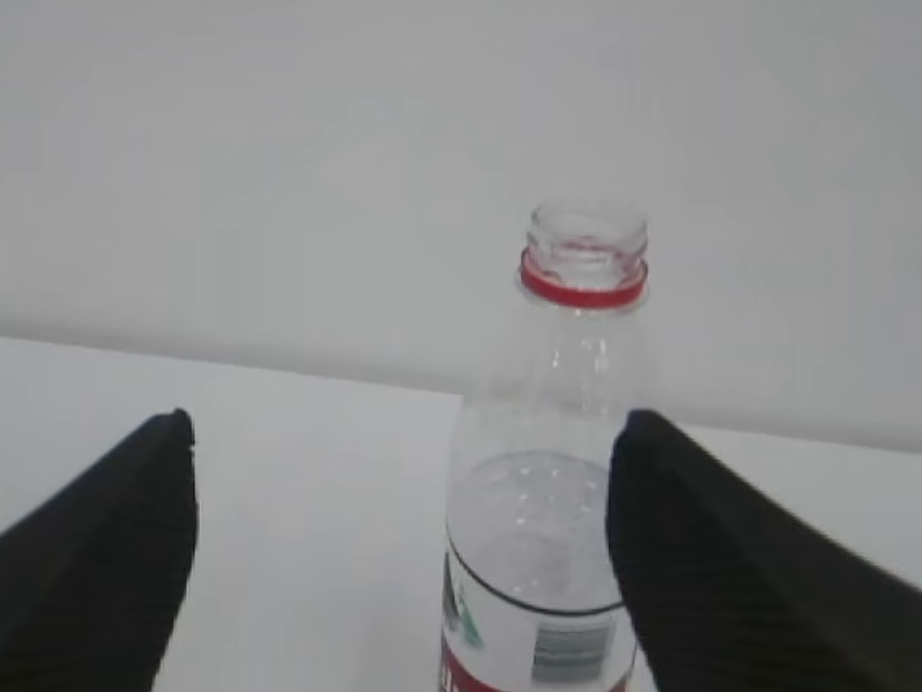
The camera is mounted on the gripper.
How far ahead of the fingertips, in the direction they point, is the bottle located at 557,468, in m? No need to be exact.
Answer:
The gripper's remaining advance to be level with the bottle located at 557,468 is 0.07 meters.
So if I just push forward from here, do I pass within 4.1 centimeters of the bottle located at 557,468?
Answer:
no
